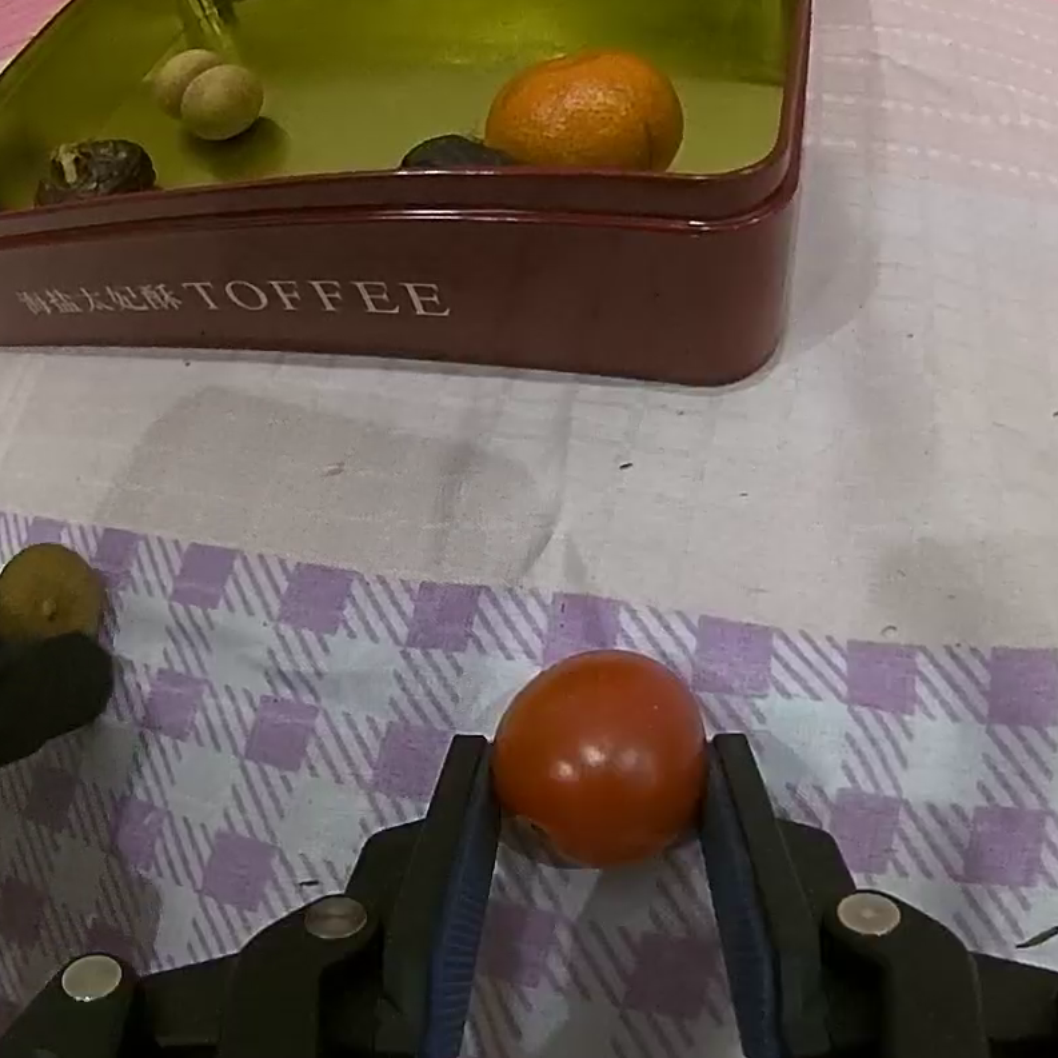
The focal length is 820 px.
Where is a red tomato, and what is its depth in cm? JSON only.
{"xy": [602, 774], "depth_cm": 10.4}
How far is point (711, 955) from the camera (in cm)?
11.6
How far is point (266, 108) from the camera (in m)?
0.21
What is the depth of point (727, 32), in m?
0.20
